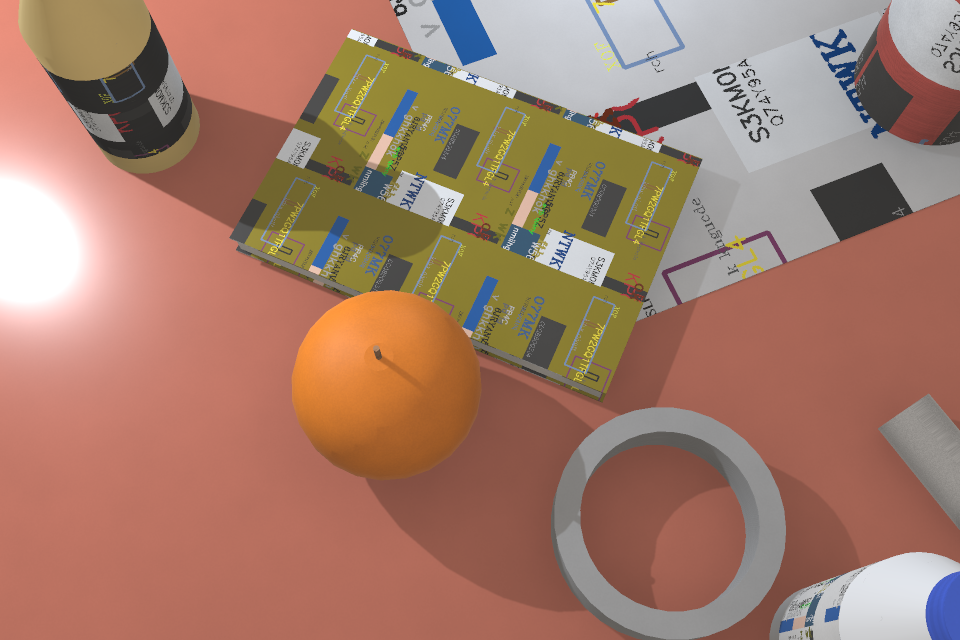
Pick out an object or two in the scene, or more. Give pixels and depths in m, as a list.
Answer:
- book [473, 208]: 0.486 m

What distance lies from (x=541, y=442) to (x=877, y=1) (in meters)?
0.311

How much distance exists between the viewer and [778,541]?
420 mm

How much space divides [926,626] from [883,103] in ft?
0.949

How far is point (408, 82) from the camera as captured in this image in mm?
512

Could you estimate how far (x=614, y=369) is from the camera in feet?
1.497

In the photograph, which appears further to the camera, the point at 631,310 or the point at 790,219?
the point at 790,219

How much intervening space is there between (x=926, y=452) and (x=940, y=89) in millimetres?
170

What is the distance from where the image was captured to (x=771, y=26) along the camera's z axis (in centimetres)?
54.1

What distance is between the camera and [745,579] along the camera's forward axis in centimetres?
41.4

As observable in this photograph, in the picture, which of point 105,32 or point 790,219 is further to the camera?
point 790,219

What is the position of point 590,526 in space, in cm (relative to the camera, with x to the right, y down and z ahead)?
(4.9, 9.2, 44.6)

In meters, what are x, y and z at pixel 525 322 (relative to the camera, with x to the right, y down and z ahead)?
(0.021, 0.001, 0.465)

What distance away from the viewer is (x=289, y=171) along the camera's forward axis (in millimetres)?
494

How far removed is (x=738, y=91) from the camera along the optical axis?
20.72 inches

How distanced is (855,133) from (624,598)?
0.272 metres

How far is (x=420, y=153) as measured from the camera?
49.7 cm

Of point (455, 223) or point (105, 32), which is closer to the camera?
point (105, 32)
